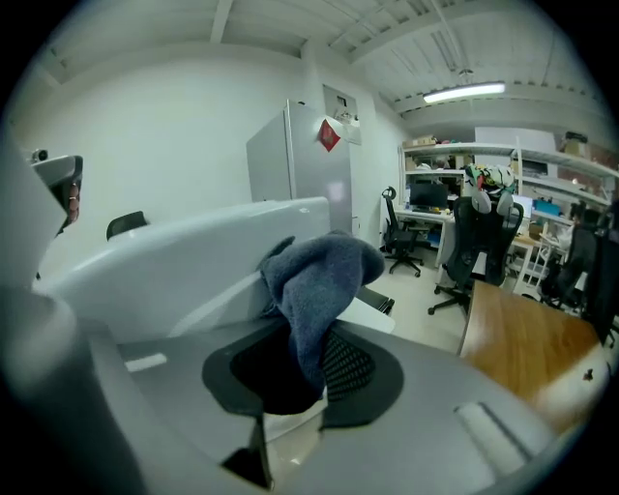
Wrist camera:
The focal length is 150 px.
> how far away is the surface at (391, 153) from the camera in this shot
80.5in
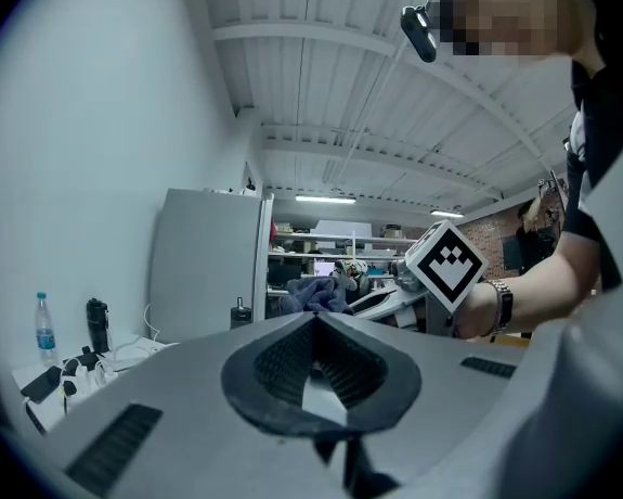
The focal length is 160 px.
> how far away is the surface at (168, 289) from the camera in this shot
23.6in
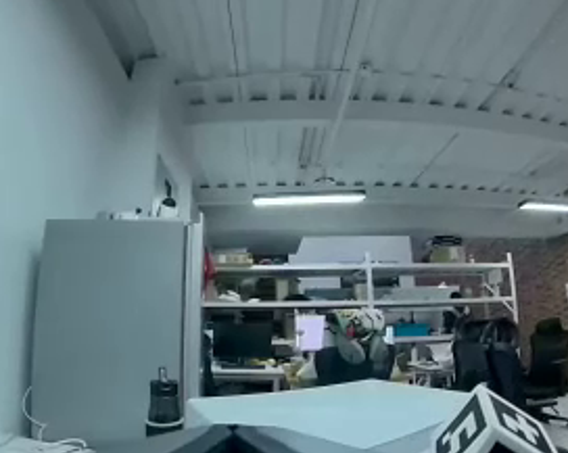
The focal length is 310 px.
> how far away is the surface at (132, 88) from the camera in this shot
72.9in
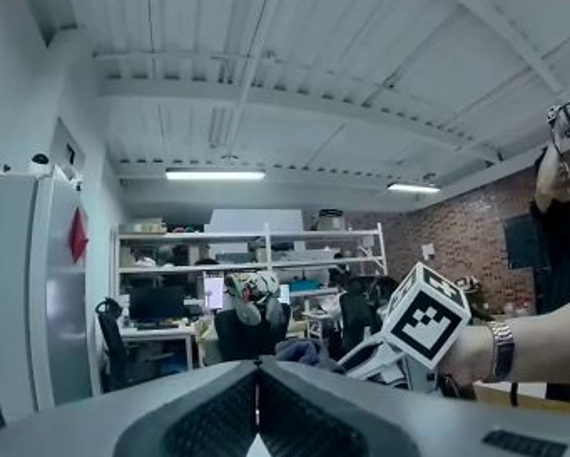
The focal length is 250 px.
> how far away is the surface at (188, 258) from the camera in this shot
130.7in
